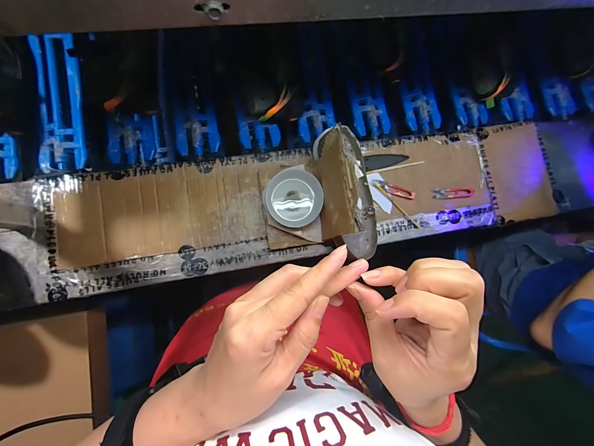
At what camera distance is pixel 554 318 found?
1.587ft

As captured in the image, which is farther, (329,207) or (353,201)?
(329,207)

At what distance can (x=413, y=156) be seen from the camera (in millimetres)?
626

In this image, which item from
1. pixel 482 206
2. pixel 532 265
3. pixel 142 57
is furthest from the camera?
pixel 532 265

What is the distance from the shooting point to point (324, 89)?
66.8 cm

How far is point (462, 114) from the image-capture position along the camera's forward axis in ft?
2.293

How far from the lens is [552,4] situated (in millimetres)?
349

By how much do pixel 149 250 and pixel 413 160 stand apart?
23.81 inches

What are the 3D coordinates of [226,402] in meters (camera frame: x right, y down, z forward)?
(-0.045, 0.114, 0.171)

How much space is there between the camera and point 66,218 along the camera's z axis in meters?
0.526

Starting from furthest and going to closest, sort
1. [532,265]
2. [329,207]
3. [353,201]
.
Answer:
[532,265] → [329,207] → [353,201]

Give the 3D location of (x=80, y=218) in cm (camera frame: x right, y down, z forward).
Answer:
(-42.6, -1.0, 52.7)

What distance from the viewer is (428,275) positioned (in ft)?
0.535

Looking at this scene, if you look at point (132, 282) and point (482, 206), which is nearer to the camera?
point (132, 282)

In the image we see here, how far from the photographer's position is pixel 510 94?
2.304 feet

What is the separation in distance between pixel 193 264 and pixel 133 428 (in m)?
0.366

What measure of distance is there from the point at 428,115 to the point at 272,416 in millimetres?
736

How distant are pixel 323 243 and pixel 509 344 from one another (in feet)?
2.122

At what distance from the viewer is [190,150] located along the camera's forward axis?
0.606 meters

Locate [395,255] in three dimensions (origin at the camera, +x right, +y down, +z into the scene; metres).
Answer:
(0.480, 0.156, 1.307)

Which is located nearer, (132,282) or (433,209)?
(132,282)

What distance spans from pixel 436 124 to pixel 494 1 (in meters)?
0.395

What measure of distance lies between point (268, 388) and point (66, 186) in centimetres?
59.2
